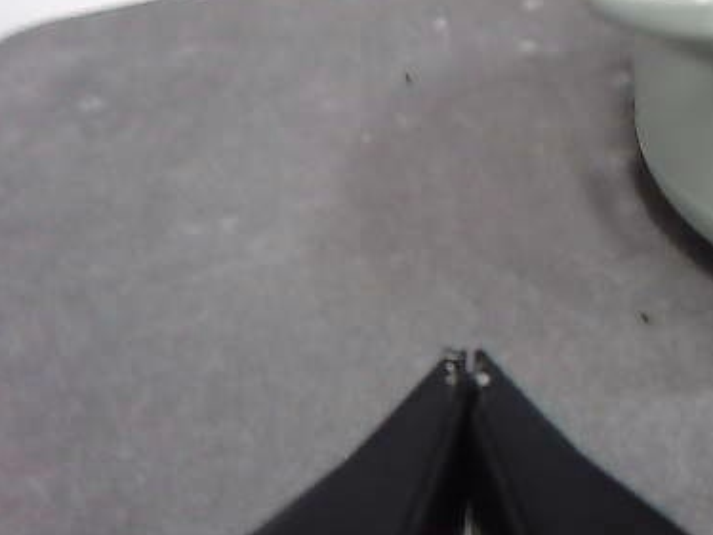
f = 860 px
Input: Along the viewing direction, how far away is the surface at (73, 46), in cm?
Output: 70.0 cm.
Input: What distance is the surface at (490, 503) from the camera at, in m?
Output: 0.100 m.
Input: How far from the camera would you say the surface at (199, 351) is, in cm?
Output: 34.6 cm.
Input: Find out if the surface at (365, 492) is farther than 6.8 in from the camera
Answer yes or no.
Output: No.
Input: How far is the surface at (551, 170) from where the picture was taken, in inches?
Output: 15.4 in.
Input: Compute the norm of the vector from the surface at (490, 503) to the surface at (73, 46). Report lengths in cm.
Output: 67.5 cm.
